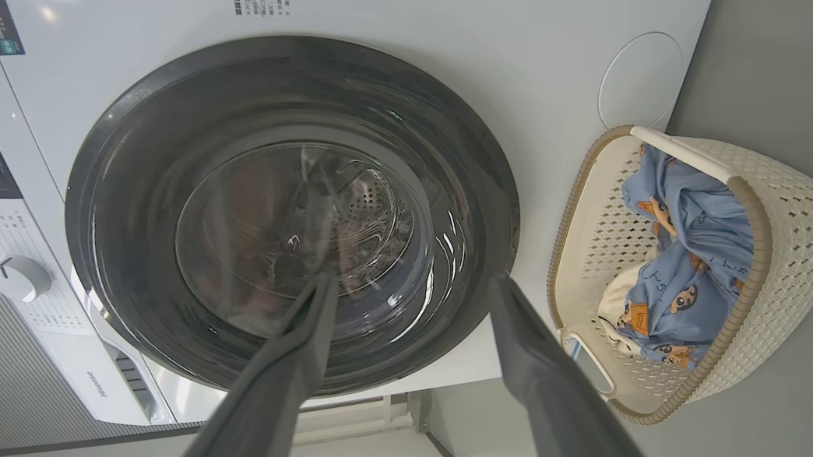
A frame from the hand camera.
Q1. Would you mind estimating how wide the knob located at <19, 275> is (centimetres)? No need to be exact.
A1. 5 centimetres

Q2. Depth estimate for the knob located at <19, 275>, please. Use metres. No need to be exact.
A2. 0.40 metres

